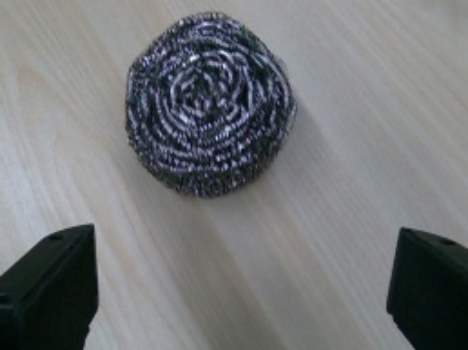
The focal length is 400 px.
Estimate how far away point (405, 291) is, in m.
0.089
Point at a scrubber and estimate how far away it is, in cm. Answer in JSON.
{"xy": [211, 100], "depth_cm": 12.4}
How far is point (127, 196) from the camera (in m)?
0.161
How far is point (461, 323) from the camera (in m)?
0.073
